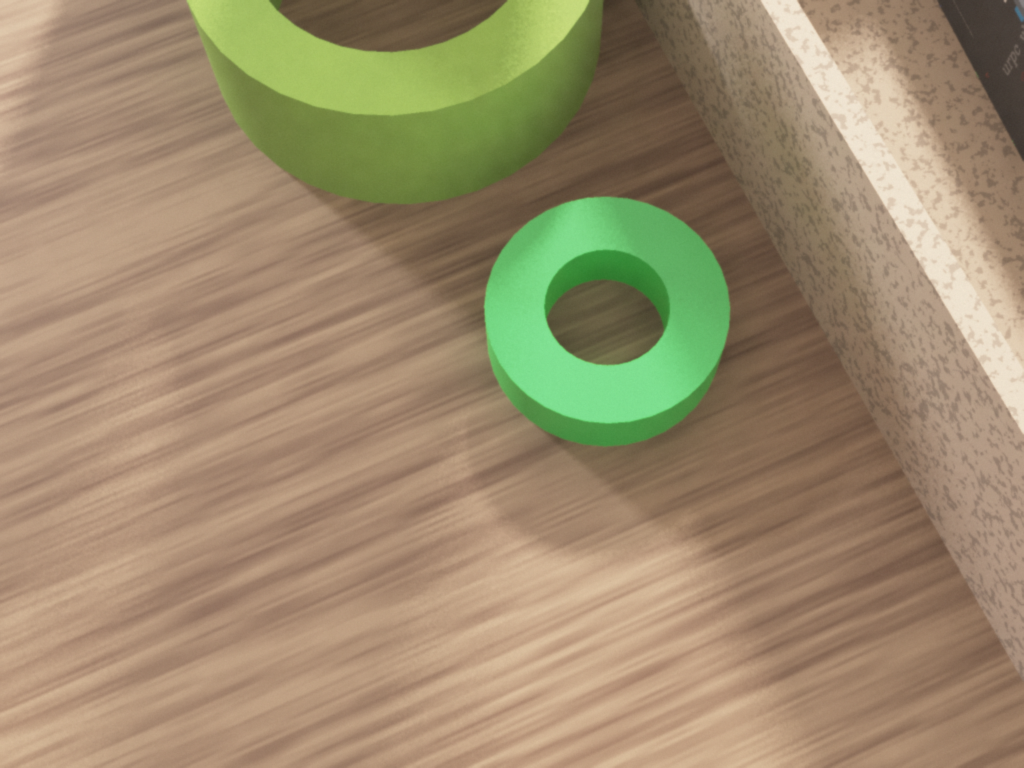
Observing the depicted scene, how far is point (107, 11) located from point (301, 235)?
94mm

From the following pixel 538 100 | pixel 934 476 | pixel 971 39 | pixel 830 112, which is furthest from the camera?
pixel 971 39

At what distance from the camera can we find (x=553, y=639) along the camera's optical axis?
1.234ft

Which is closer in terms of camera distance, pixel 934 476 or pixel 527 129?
pixel 934 476

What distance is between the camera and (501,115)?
0.39m

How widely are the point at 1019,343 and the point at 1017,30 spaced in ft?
0.27

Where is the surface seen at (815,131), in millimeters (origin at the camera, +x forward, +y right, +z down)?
(352, 70, -58)

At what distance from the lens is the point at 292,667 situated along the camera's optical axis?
37.5 centimetres

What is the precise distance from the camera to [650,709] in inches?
14.56

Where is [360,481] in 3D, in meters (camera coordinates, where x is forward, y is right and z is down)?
(0.391, -0.039, 0.025)

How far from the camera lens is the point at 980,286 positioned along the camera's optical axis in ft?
1.32

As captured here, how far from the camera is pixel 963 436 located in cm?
34.4

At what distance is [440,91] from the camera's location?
0.38m

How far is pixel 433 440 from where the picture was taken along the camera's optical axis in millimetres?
394

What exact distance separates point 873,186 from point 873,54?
0.11 metres

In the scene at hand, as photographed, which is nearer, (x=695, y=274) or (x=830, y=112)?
(x=830, y=112)

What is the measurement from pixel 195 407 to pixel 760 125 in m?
0.16

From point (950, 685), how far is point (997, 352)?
0.10m

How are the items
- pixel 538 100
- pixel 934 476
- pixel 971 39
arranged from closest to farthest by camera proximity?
pixel 934 476 < pixel 538 100 < pixel 971 39

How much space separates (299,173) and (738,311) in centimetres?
12.5

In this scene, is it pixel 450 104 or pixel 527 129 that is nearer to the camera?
pixel 450 104

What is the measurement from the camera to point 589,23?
1.295 ft

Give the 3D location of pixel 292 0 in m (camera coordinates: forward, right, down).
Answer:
(0.441, -0.064, -0.111)
